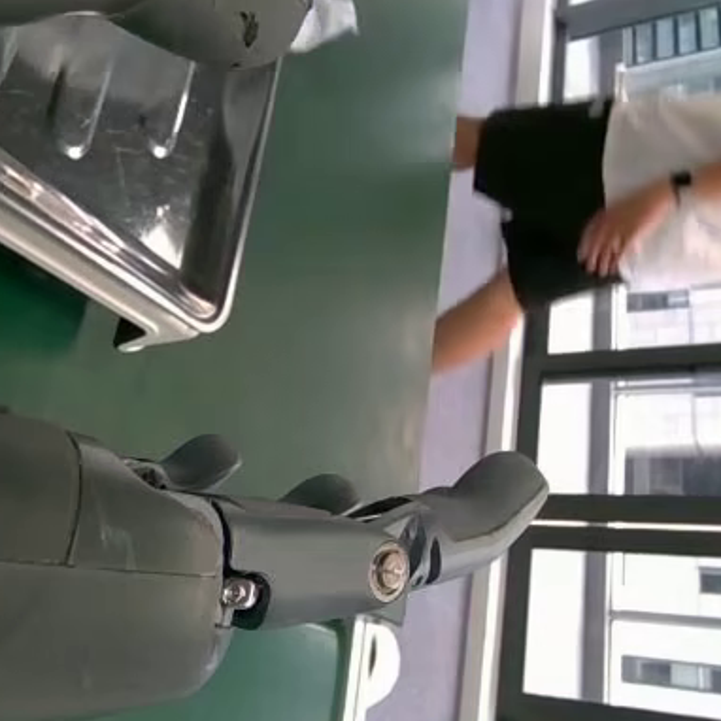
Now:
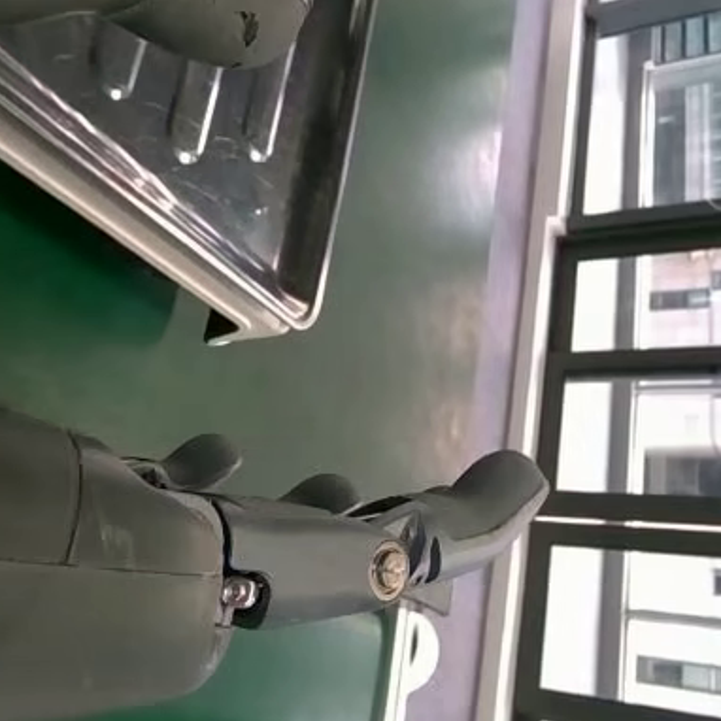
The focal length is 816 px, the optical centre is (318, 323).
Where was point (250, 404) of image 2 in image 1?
[175, 413]
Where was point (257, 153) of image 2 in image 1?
[159, 148]
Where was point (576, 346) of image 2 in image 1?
[553, 348]
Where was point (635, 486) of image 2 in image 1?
[616, 486]
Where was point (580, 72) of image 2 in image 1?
[550, 75]
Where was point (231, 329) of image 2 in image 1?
[138, 334]
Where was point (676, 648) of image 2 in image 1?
[662, 647]
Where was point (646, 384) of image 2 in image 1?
[625, 384]
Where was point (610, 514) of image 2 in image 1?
[592, 515]
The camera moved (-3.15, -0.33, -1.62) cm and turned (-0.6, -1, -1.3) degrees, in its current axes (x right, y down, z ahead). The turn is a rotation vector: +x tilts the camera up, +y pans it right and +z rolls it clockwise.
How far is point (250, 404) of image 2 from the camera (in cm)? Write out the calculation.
Same point in image 1: (175, 413)
Lens distortion: small
Corrected for the turn = (175, 413) rotated by (0.6, 1, 1.3) degrees = (188, 401)
Shift in x = 188 - 250 = -62 px
Pixels from centre = 188 - 318 = -130 px
Depth = (focal length * move right - pixels from centre * move ahead) / shift = (816 * (-3.15) - (-130) * (-1.62)) / (-62) = (-2570.4 - 210.6) / (-62) = -2781 / (-62) = 44.9 cm
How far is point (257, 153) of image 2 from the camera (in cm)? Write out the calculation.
Same point in image 1: (159, 148)
Lens distortion: small
Corrected for the turn = (159, 148) rotated by (0.6, 1, 1.3) degrees = (177, 136)
Shift in x = 177 - 257 = -80 px
Pixels from centre = 177 - 318 = -141 px
Depth = (focal length * move right - pixels from centre * move ahead) / shift = (816 * (-3.15) - (-141) * (-1.62)) / (-80) = (-2570.4 - 228.42) / (-80) = -2798.82 / (-80) = 35.0 cm
